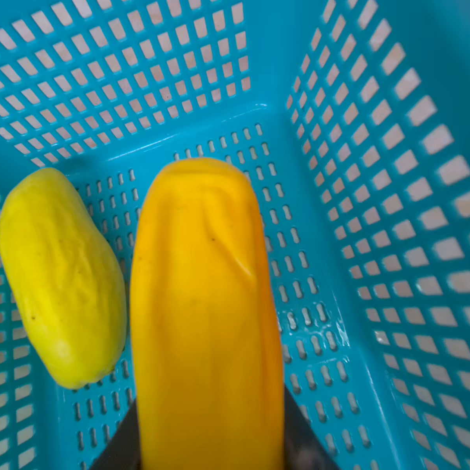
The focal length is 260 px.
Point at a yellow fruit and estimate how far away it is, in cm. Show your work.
Pixel: (61, 276)
Opposite edges: (25, 178), (103, 376)
Apparent size = √((103 - 25)² + (376 - 178)²) = 213 px
Real size ≈ 11.5 cm
Depth = focal length × real size / apparent size = 260 × 11.5 / 213 = 14.0 cm
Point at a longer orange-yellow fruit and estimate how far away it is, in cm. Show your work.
Pixel: (197, 284)
Opposite edges: (130, 322), (275, 311)
Apparent size = √((275 - 130)² + (322 - 311)²) = 145 px
Real size ≈ 3.3 cm
Depth = focal length × real size / apparent size = 260 × 3.3 / 145 = 5.9 cm
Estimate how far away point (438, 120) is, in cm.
8.4
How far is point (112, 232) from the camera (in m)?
0.189
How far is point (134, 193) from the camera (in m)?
0.196
